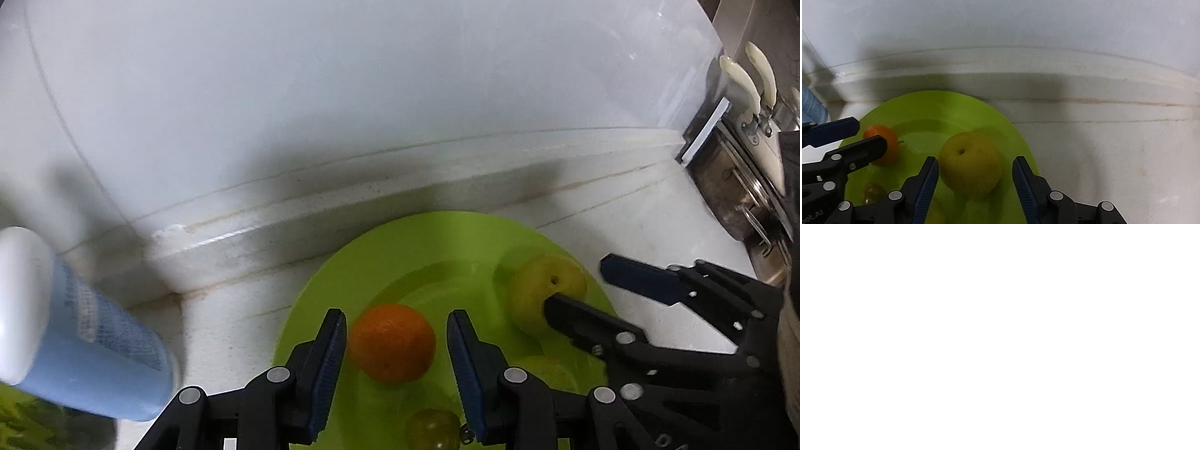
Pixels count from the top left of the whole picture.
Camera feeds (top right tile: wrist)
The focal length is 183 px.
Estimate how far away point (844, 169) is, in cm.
8.4
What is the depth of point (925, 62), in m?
0.18
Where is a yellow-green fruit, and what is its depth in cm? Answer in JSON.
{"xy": [971, 163], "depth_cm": 11.2}
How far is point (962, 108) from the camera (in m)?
0.18
